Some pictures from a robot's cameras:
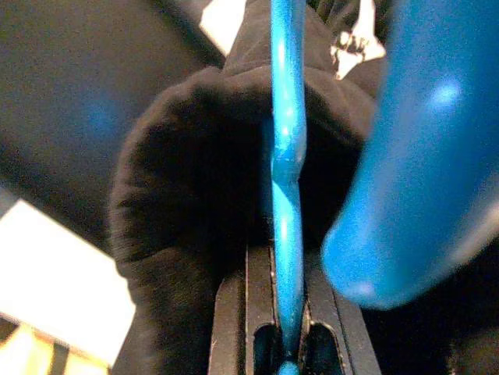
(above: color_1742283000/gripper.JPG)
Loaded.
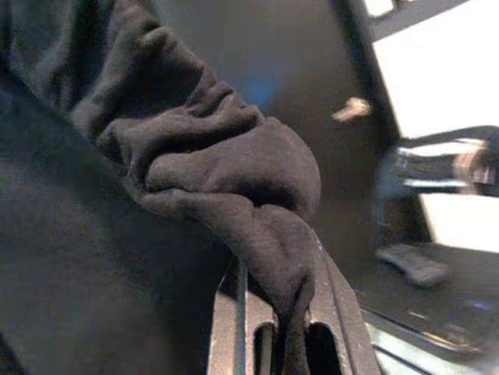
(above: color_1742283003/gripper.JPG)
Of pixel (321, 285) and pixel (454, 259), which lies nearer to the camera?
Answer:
Pixel (321, 285) is closest.
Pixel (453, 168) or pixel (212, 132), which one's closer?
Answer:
Closer: pixel (212, 132)
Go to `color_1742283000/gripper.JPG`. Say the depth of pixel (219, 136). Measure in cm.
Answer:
Depth: 8.3cm.
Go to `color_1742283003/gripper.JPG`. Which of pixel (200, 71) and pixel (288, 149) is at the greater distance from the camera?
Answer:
Pixel (200, 71) is more distant.
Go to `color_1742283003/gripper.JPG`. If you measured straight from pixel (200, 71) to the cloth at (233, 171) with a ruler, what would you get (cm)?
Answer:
About 5.3cm.
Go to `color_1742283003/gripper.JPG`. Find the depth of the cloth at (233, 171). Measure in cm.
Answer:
Around 8.9cm.
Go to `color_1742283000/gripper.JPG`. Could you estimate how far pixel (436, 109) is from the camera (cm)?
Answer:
7.7cm from the camera.
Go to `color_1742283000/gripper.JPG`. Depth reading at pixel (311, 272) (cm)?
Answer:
About 7.3cm.
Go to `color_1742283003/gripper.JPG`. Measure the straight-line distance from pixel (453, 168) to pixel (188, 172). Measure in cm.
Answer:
Best guess: 83.5cm.
